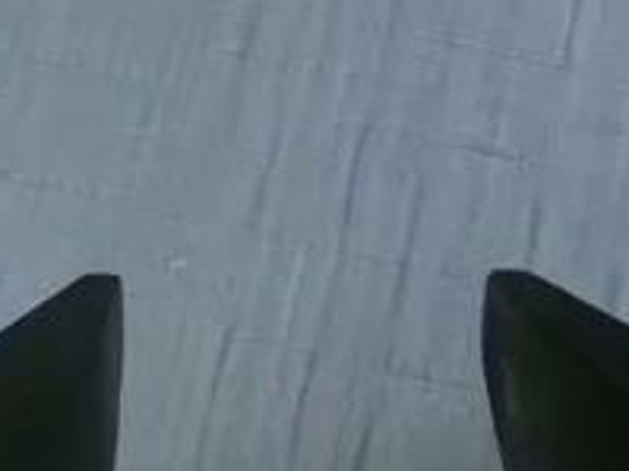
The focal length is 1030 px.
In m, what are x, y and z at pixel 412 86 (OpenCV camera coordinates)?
(0.023, -0.036, 0.250)

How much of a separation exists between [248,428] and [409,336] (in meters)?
0.04

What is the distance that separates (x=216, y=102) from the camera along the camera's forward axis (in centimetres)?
24.6

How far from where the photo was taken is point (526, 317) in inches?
3.78

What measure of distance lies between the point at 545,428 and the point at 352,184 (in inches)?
6.11

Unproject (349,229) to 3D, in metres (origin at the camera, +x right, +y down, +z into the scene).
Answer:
(0.008, -0.002, 0.245)

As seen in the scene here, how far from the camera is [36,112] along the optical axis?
0.24 m

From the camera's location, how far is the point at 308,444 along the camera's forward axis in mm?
239

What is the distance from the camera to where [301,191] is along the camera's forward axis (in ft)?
0.80

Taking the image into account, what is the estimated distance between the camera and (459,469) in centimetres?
24.0

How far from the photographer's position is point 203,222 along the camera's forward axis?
243 mm

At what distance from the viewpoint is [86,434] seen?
8.7 centimetres

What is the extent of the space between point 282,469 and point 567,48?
0.397 ft

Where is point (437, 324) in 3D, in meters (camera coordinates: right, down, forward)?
(0.028, 0.020, 0.243)

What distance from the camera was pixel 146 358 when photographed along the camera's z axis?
9.38 inches

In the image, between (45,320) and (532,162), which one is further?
(532,162)

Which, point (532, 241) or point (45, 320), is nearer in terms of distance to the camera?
point (45, 320)

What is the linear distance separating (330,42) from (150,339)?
0.274 feet

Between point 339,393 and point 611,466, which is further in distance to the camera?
point 339,393

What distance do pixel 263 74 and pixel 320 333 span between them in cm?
6.4

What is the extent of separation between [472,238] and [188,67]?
79mm
